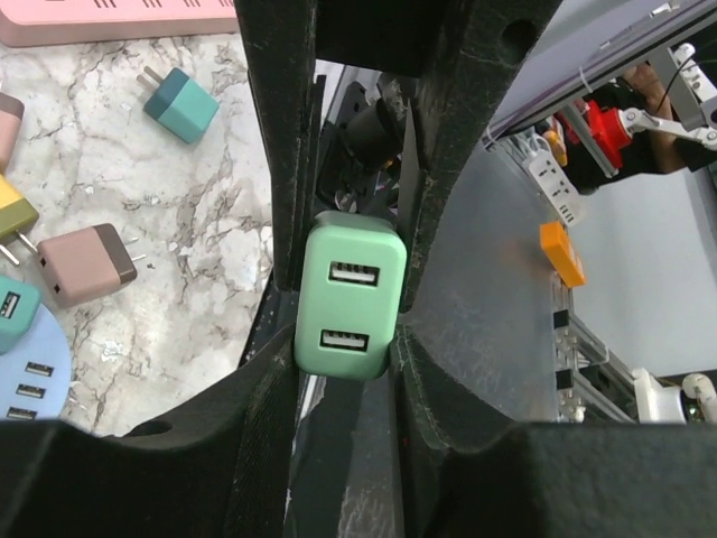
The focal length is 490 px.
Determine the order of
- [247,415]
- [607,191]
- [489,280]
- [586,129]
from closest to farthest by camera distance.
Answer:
[247,415] < [489,280] < [586,129] < [607,191]

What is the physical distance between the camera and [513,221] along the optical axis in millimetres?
817

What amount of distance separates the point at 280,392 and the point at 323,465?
32.6 cm

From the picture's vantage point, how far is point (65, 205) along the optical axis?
1.073 ft

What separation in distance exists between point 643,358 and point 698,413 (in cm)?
145.5

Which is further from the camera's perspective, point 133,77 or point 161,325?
point 133,77

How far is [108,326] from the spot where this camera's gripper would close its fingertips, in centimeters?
23.5

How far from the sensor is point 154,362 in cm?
33.4

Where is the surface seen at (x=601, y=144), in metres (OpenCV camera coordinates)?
(0.676, -0.348, 1.336)

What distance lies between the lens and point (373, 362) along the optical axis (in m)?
0.129

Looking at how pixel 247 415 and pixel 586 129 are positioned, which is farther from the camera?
pixel 586 129

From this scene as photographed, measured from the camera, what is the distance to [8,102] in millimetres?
296

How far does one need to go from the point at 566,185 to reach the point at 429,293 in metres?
0.496

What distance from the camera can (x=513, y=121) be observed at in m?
0.809

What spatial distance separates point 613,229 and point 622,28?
2071 mm

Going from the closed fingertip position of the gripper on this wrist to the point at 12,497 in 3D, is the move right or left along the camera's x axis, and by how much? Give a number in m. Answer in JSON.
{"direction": "left", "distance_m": 0.018}

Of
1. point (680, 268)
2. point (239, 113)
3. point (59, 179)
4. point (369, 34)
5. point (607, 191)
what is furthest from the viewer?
point (607, 191)

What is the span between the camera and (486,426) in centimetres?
7.3

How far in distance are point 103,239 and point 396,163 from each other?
0.369 m

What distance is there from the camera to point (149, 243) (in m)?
0.359

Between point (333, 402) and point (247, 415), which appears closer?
point (247, 415)

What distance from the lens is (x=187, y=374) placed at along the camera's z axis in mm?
347

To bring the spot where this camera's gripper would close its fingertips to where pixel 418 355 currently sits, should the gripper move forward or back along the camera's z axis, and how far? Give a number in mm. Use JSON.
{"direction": "back", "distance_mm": 35}

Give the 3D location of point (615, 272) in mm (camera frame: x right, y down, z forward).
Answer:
(1289, 20, 2394)

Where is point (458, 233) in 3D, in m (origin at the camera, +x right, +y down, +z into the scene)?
(0.139, -0.049, 0.673)

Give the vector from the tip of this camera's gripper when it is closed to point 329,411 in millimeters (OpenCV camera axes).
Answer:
(-21, 104, 271)

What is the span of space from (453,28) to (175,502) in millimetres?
108
